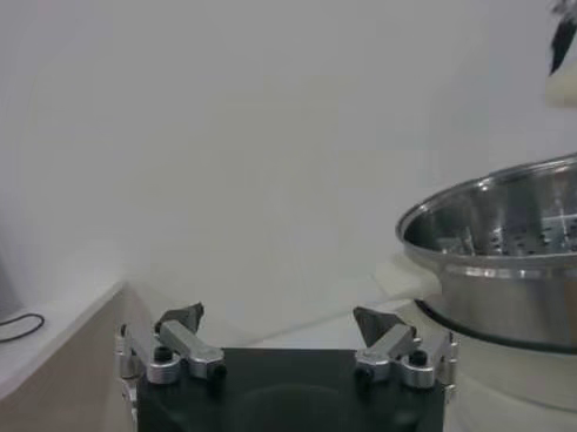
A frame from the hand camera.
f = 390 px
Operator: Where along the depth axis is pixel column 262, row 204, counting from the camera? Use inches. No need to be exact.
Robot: 28
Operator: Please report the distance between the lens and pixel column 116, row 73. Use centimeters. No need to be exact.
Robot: 66
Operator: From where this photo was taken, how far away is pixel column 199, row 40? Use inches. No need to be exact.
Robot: 26
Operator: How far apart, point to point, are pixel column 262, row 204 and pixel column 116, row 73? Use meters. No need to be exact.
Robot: 0.35
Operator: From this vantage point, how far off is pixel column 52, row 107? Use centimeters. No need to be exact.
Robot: 67
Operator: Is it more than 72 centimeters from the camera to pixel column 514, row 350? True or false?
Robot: False
